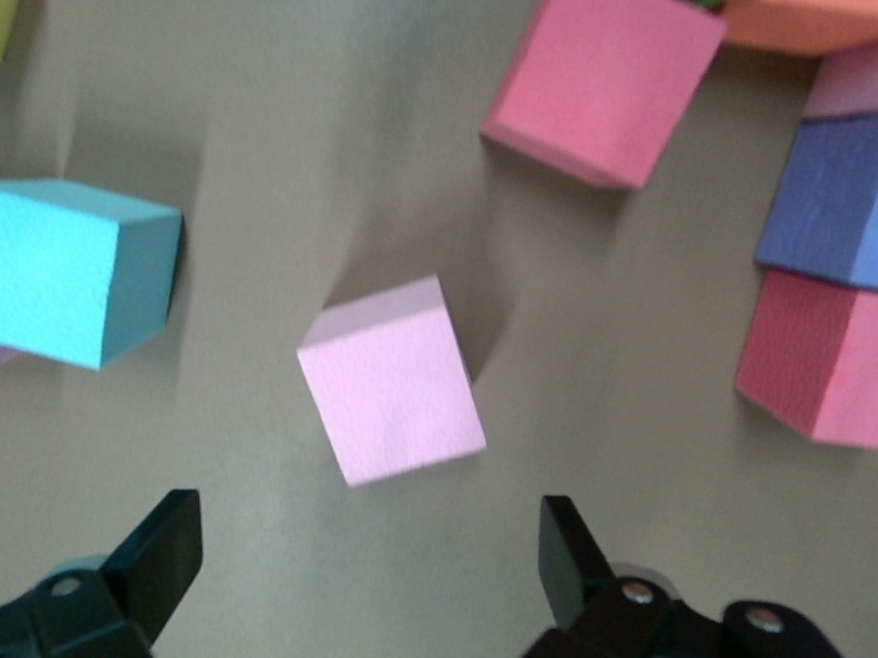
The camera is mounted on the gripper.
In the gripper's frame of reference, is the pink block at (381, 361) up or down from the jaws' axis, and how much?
37 mm up.

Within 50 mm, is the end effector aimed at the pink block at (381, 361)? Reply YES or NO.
YES.

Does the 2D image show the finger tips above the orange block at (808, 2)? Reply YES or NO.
NO.

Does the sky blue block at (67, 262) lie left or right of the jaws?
Left.

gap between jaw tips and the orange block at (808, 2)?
218 mm.

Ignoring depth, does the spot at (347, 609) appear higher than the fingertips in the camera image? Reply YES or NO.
NO.

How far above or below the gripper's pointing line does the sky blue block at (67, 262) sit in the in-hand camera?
74 mm up.

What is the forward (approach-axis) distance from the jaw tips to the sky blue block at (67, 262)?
58 mm.

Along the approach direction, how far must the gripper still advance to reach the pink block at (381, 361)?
58 mm.

